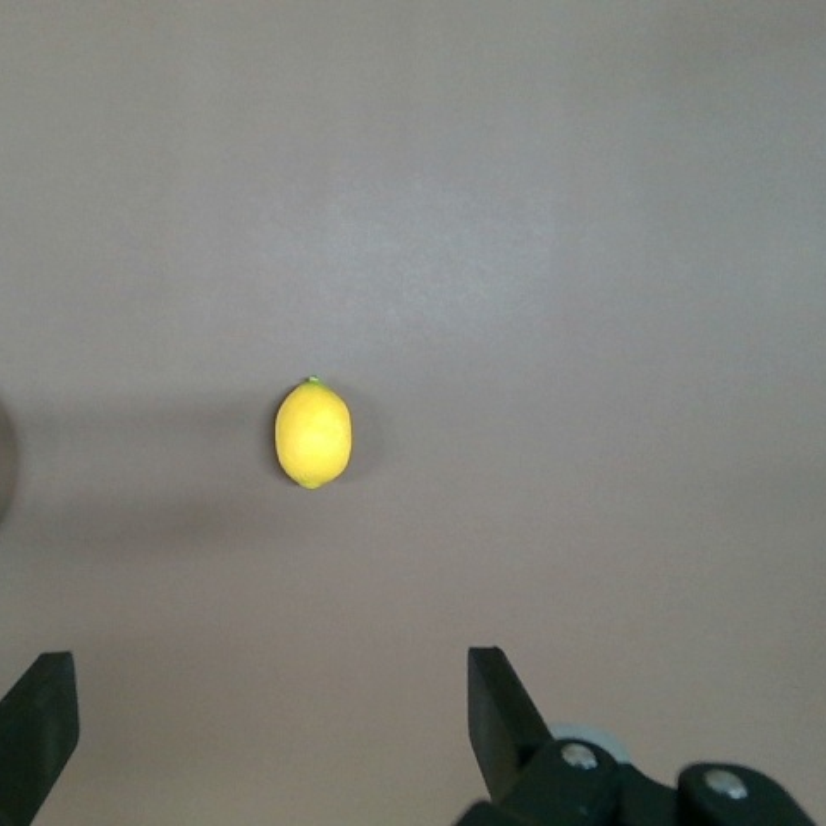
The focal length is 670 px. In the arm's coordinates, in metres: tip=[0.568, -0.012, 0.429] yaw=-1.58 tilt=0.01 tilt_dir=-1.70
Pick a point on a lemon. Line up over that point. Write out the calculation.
Lemon: pixel (315, 420)
Going straight down, the gripper lands at: (292, 435)
Error right in the picture ≈ 0.019 m
Error up in the picture ≈ 0.012 m
Picture right, in the arm's axes = (cos(yaw), sin(yaw)) = (cos(-1.58), sin(-1.58)) = (-0.009, -1.000)
Picture up, in the arm's axes = (-sin(yaw), cos(yaw)) = (1.000, -0.009)
Move = error right × picture right + error up × picture up = 0.019 × (-0.009, -1.000) + 0.012 × (1.000, -0.009) = (0.012, -0.019) m
Target = tip + move = (0.568, -0.012) + (0.012, -0.019) = (0.580, -0.031) m
Distance to move = √(0.012² + (-0.019)²) = 0.022 m
Already lined up (within 0.02 m)? 0.022 ≥ 0.02, so no
